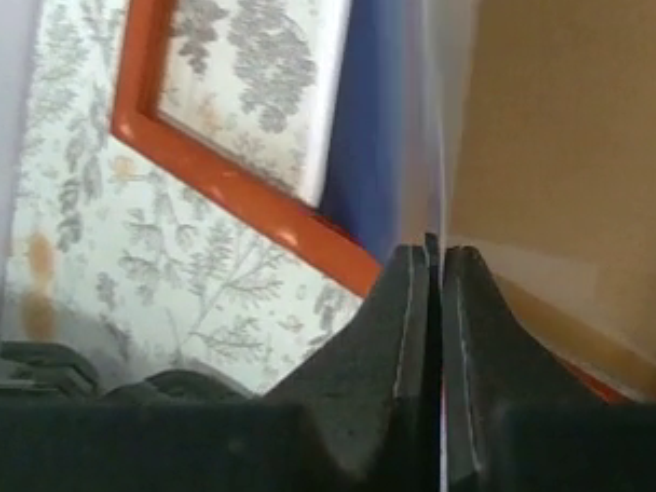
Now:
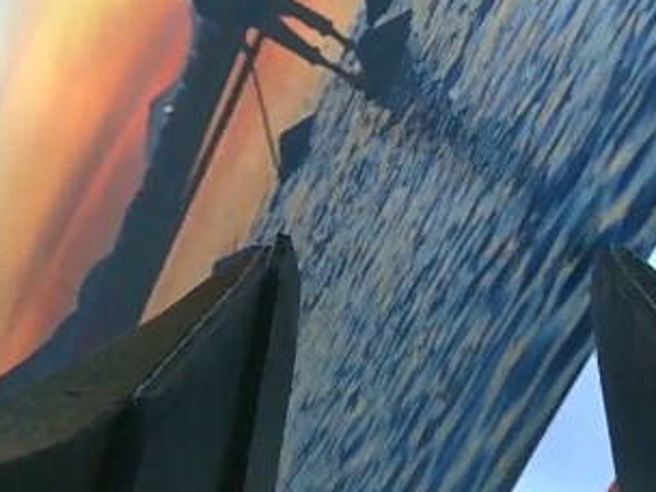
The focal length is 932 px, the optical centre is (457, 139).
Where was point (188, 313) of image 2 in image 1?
on the gripper
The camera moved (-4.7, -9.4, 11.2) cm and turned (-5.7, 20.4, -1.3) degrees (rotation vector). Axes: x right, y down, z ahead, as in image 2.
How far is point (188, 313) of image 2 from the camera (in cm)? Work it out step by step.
Match in image 1: it moves with the camera, so can't triangulate
Estimated depth ≈ 10.9 cm
